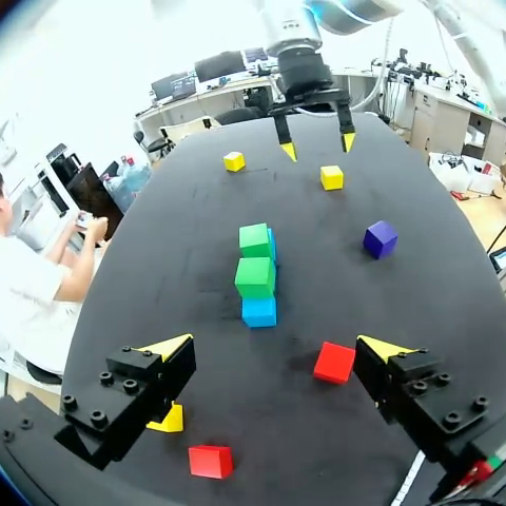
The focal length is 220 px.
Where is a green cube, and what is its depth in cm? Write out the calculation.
Pixel: (255, 274)
Endpoints: (255, 258), (255, 297)
Size in pixels = 297 - 258 = 39 px
Real size ≈ 3.7 cm
Depth = focal length × real size / size in pixels = 220 × 3.7 / 39 = 20.9 cm
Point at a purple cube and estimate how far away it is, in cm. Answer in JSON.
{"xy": [382, 236], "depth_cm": 24.2}
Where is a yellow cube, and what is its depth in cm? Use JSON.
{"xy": [330, 174], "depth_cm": 33.1}
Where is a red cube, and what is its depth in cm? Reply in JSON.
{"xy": [332, 368], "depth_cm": 16.7}
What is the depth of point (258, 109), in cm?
196.8
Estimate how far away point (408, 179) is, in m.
0.352
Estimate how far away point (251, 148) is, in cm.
50.4
